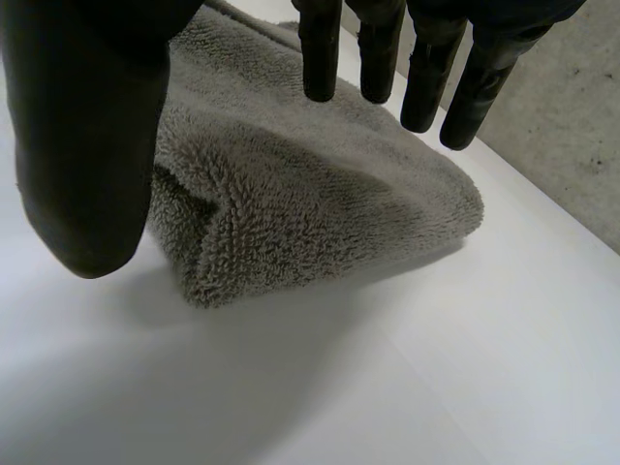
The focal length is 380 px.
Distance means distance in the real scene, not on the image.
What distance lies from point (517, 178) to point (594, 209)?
11.2 cm

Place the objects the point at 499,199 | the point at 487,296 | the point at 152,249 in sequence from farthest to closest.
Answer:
the point at 499,199 > the point at 487,296 > the point at 152,249

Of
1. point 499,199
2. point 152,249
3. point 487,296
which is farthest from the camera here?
point 499,199

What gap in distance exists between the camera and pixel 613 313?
444 mm

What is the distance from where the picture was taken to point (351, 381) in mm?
260

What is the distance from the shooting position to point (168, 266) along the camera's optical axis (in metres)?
0.26

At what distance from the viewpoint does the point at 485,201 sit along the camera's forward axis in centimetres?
49.9

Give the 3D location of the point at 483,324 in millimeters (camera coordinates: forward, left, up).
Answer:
(344, -161, -86)

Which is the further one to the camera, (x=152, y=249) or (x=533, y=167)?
(x=533, y=167)

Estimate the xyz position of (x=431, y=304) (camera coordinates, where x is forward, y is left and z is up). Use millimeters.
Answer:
(332, -109, -66)

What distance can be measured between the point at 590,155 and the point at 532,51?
179mm

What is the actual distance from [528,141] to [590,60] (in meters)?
0.13

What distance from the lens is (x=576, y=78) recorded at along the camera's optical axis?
546 mm

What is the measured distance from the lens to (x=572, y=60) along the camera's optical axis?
546mm

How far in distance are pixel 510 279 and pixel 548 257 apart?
106 mm

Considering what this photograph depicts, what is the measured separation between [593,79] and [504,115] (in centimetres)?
12.0

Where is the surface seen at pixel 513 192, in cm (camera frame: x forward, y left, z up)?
(54.9, -30.0, 5.4)

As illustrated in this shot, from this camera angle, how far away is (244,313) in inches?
10.28

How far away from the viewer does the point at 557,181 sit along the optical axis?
58.0 cm

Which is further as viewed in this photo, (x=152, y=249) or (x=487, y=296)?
(x=487, y=296)

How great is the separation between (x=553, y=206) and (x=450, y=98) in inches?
9.70

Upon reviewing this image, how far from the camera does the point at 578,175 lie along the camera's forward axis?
561 mm
